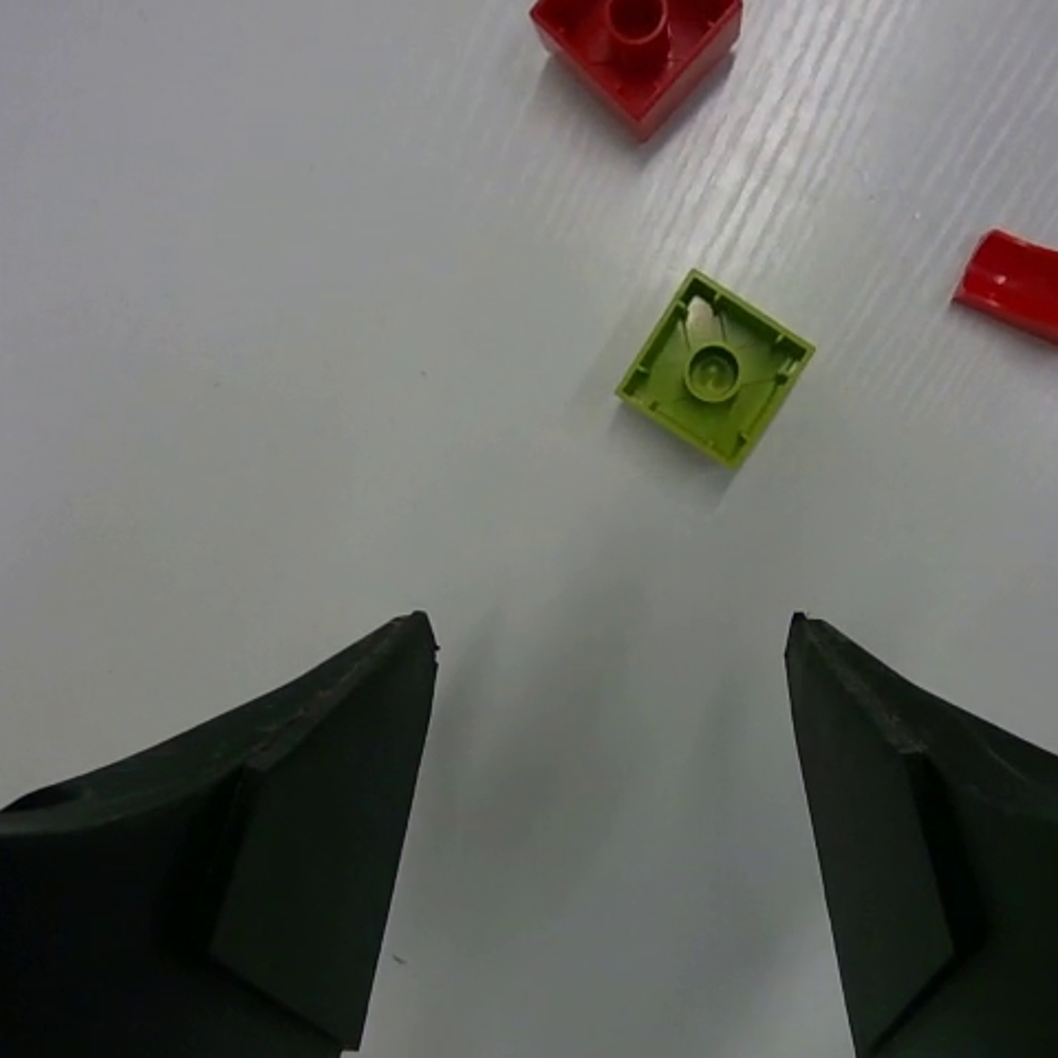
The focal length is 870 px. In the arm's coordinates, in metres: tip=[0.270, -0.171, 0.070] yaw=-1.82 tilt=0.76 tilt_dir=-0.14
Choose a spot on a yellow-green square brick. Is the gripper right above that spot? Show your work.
Yellow-green square brick: pixel (713, 375)
Where the gripper would land: (644, 575)
Error right in the picture ≈ 0.017 m
Error up in the picture ≈ 0.048 m
Picture right, in the arm's axes = (cos(yaw), sin(yaw)) = (cos(-1.82), sin(-1.82)) = (-0.247, -0.969)
Picture up, in the arm's axes = (-sin(yaw), cos(yaw)) = (0.969, -0.247)
Move = error right * picture right + error up * picture up = 0.017 * (-0.247, -0.969) + 0.048 * (0.969, -0.247) = (0.042, -0.028) m
Target = tip + move = (0.270, -0.171) + (0.042, -0.028) = (0.312, -0.199) m
Distance to move = sqrt(0.042^2 + (-0.028)^2) = 0.050 m
Lined up (within 0.02 m)? 0.050 >= 0.02, so no
